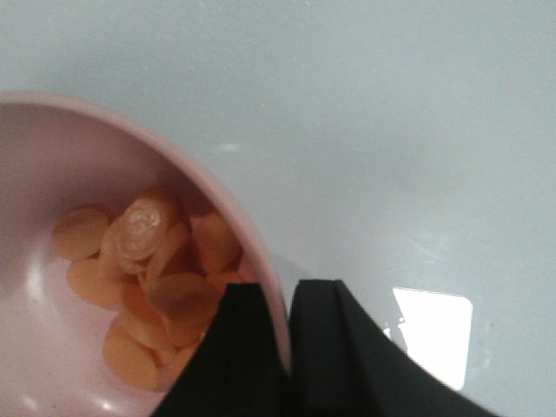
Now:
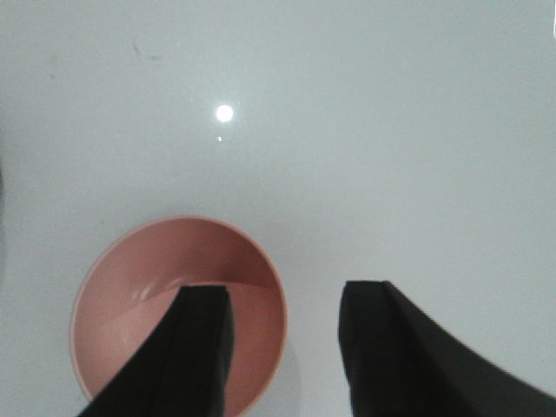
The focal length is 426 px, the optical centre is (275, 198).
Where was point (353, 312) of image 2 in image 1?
on the gripper
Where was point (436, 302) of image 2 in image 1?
[553, 237]
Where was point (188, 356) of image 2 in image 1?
on the gripper
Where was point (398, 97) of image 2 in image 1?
out of view
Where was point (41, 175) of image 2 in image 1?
out of view
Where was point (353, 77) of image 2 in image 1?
out of view
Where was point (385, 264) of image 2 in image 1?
[459, 190]
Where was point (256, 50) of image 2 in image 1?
out of view
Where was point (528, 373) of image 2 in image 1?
out of view
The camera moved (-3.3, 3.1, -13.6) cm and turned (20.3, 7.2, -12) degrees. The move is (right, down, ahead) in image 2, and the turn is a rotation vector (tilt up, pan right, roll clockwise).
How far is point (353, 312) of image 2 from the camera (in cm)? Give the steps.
In image 1: it moves with the camera, so can't triangulate
Depth by eye ≈ 9.7 cm
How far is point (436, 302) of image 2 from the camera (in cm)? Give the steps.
In image 1: (553, 237)
Lens distortion: small
With the camera's turn undone = (553, 237) rotated by (-20.3, -7.2, 12) degrees = (480, 449)
Disparity in y = 449 − 302 = 147 px
Pixels from centre = 449 − 198 = 251 px
Depth = (focal length × move down − pixels from centre × move ahead) ÷ disparity = (426 × 3.1 − 251 × (-13.6)) ÷ 147 = (1320.6 − (-3413.6)) ÷ 147 = 4734.2 ÷ 147 = 32.2 cm
